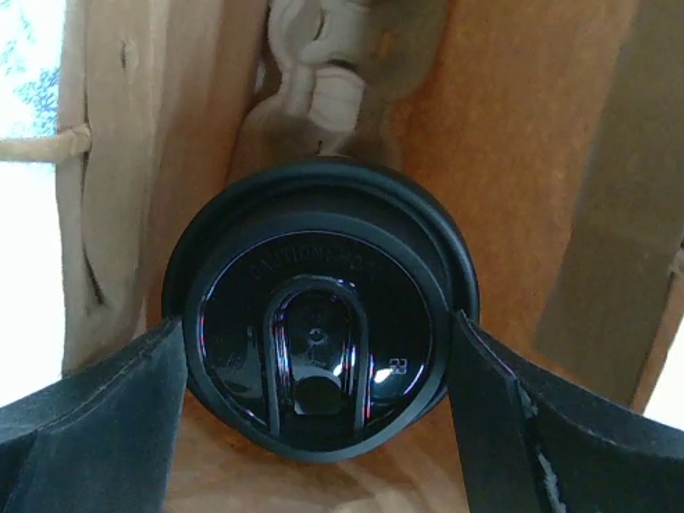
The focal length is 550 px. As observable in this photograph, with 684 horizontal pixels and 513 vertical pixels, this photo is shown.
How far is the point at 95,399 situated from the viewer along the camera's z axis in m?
0.08

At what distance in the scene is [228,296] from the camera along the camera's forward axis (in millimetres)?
141

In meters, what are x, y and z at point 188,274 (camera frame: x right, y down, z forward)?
(-0.041, 0.005, 0.145)

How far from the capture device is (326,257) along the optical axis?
138 millimetres

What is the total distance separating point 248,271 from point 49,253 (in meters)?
0.27

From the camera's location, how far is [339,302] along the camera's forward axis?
0.14 metres

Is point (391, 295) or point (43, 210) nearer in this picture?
point (391, 295)

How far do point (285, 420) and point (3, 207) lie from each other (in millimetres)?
270

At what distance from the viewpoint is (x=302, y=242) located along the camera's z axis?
137 millimetres

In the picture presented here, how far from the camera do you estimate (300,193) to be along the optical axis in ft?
0.46

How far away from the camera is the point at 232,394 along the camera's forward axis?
0.485ft

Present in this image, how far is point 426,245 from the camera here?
0.14 metres

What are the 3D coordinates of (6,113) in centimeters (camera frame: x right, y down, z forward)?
(-19.5, -8.3, 30.7)

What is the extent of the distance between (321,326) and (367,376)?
0.02 m

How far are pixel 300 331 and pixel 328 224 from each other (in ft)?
0.10

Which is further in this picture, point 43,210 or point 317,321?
point 43,210

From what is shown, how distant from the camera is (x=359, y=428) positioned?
0.14 m

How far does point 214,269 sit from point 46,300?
0.28 m

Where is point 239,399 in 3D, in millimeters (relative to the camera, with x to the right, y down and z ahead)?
(-28, 39, 148)
